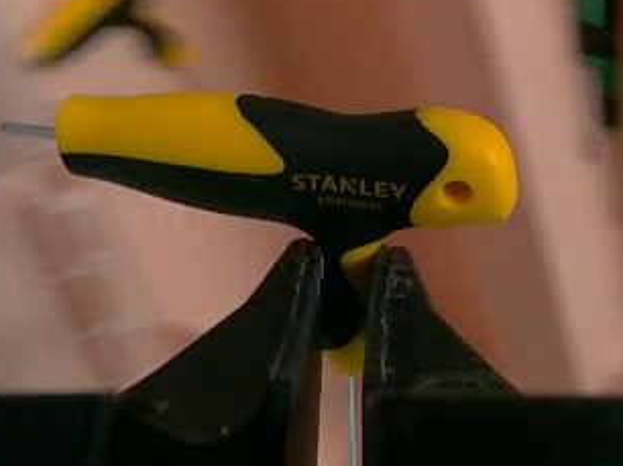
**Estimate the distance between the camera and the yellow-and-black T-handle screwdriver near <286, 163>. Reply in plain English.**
I'd say 131 millimeters.

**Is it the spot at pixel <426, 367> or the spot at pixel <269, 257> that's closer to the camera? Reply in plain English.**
The spot at pixel <426, 367>, I think.

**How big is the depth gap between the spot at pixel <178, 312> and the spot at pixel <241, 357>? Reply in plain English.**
Looks like 295 millimeters.

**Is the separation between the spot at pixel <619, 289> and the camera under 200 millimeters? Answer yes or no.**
no

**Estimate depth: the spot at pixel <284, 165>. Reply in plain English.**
131 millimeters.

